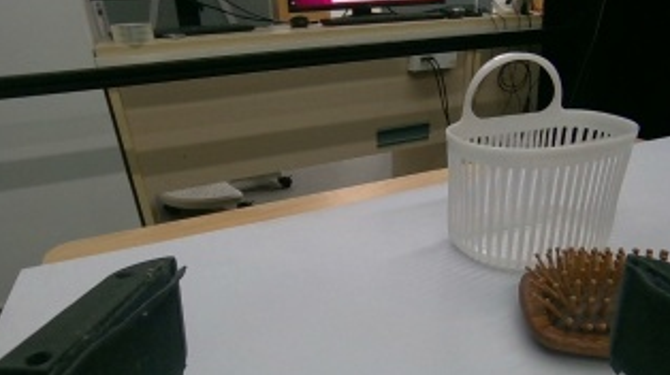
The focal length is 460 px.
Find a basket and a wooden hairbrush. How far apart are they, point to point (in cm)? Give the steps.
Basket: pixel (538, 165), depth ≈ 28.8 cm
Wooden hairbrush: pixel (570, 284), depth ≈ 27.5 cm
Gap across the image ≈ 7.5 cm
Depth gap = 28.8 - 27.5 = 1.3 cm
Total distance = sqrt(gap across the image^2 + depth gap^2) = sqrt(7.5^2 + 1.3^2) = 7.6 cm
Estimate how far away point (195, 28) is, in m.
1.48
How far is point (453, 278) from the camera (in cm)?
33.6
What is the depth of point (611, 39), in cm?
133.3
